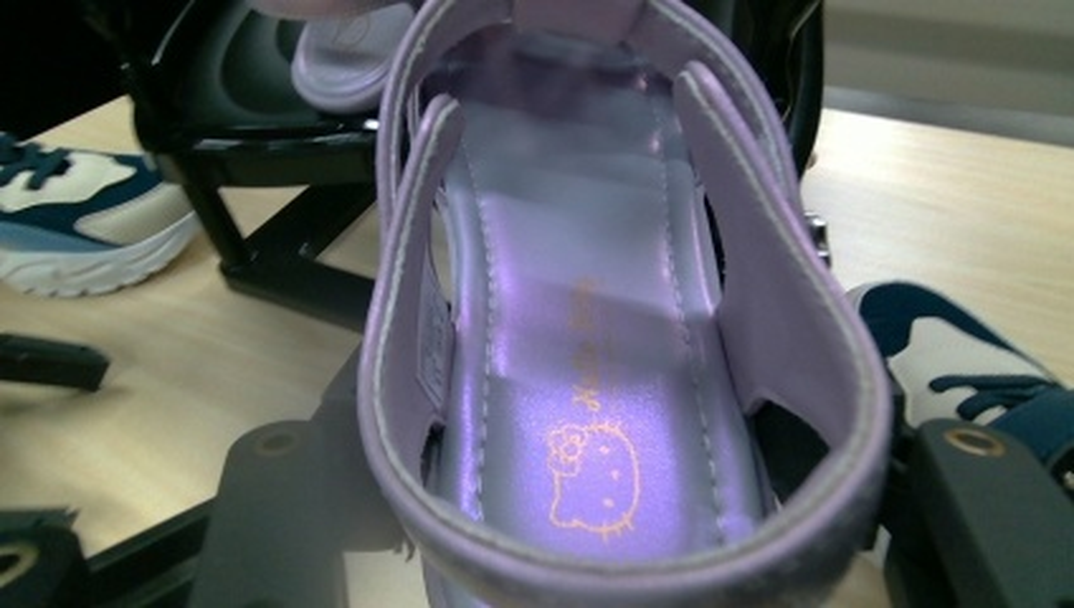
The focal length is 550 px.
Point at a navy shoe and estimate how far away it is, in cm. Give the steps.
Position in the image: (100, 224)
Endpoints: (98, 153), (98, 292)
Apparent size = 292 − 153 = 139 px
True size ≈ 8.1 cm
Depth = focal length × true size / apparent size = 550 × 8.1 / 139 = 32.1 cm
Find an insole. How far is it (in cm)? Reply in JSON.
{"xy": [599, 462], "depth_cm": 8.6}
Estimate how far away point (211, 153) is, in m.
0.213
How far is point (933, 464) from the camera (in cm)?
6.2
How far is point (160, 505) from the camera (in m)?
0.221
